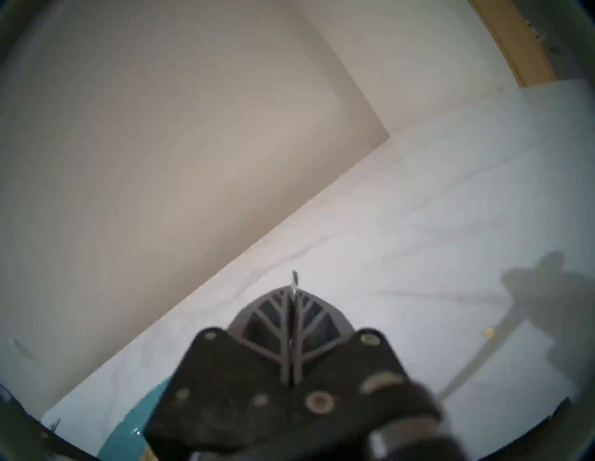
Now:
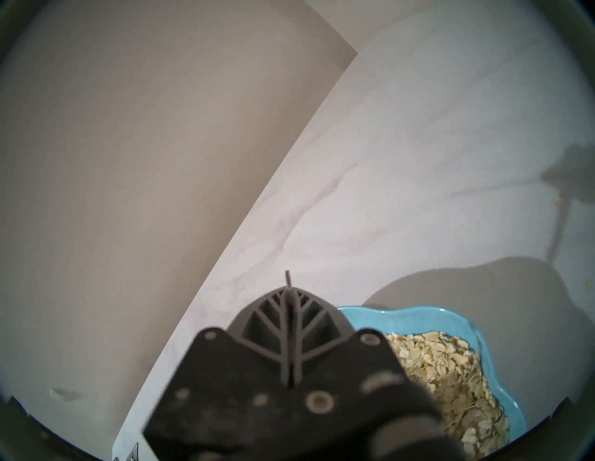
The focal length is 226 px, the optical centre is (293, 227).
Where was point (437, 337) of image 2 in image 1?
hidden
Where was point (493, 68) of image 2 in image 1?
[492, 166]
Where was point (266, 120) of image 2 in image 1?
[288, 177]
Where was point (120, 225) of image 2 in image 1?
[126, 225]
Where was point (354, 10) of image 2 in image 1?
[395, 97]
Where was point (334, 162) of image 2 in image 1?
[318, 229]
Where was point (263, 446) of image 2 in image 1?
on the gripper
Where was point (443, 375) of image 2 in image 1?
out of view
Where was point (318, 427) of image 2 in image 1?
on the gripper
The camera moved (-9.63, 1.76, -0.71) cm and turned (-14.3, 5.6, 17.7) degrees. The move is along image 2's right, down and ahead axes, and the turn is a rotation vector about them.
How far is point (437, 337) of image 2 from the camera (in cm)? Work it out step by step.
Match in image 1: hidden, so can't triangulate
Depth ~ 14.8 cm
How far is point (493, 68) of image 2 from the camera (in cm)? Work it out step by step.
Match in image 1: (492, 166)
Lens distortion: too large to triangulate
Depth ~ 23.2 cm
